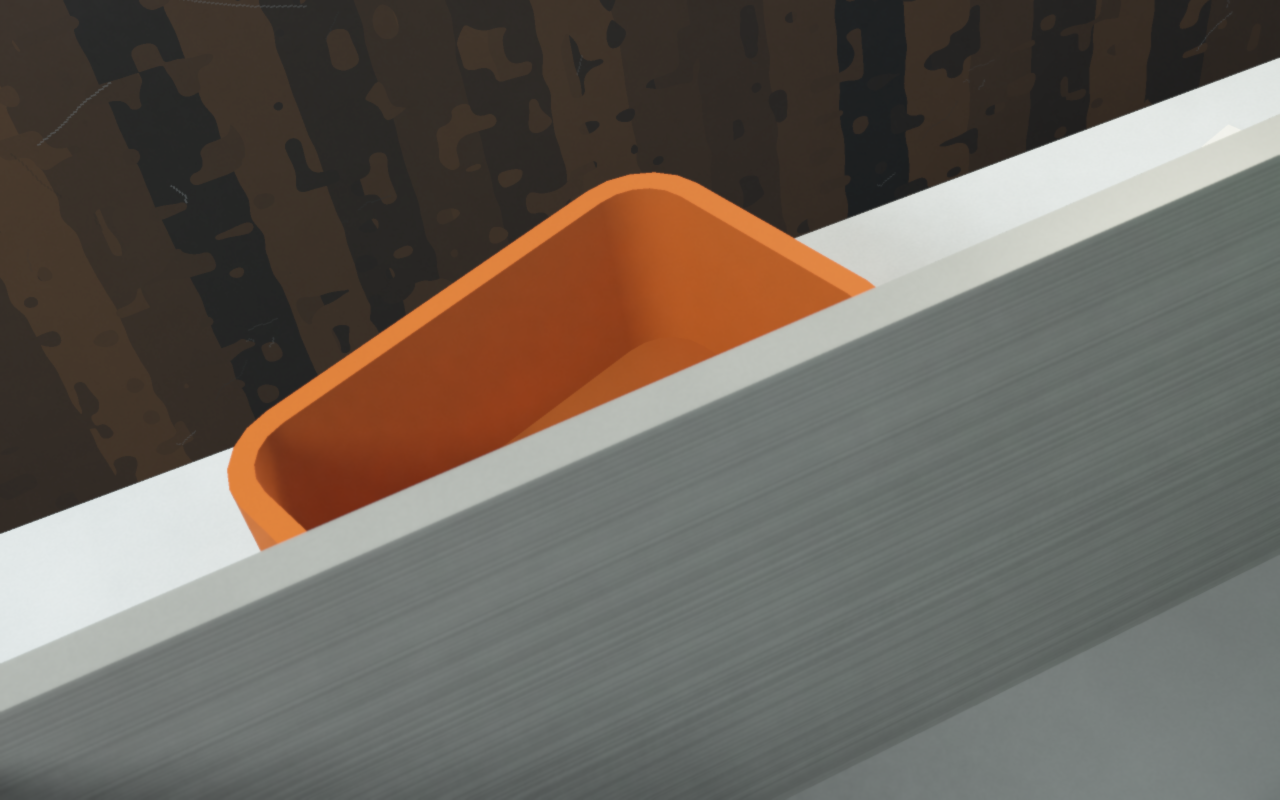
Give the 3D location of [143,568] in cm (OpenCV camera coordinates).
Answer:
(-12.0, 4.1, 38.3)

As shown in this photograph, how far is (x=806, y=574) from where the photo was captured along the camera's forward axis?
0.871ft

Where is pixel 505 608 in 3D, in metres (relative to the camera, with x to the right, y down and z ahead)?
(-0.020, 0.031, 0.238)

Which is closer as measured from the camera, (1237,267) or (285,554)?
(285,554)

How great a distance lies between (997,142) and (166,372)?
1.269 ft

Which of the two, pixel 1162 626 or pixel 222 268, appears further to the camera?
pixel 222 268

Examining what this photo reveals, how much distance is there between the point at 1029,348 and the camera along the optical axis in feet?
0.826

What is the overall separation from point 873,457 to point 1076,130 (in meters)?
0.544

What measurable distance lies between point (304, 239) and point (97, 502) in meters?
0.246

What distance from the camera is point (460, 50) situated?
59.9 centimetres

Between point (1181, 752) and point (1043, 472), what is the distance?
73mm

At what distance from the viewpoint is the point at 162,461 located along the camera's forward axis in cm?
67.7

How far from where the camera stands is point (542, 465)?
22.4 cm

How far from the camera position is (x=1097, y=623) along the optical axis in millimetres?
320

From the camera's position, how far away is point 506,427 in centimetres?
38.5

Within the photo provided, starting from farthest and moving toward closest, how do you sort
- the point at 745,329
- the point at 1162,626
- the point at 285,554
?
the point at 745,329 > the point at 1162,626 > the point at 285,554

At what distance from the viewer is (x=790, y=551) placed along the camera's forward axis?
25.9 cm

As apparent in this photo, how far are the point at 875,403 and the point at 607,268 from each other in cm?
14.9

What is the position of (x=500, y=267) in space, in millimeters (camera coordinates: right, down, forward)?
(-32, -30, 358)

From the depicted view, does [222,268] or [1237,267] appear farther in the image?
[222,268]

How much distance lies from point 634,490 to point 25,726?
0.089 meters

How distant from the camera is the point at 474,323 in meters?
0.360

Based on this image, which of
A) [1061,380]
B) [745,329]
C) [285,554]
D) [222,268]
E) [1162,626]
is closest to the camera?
[285,554]
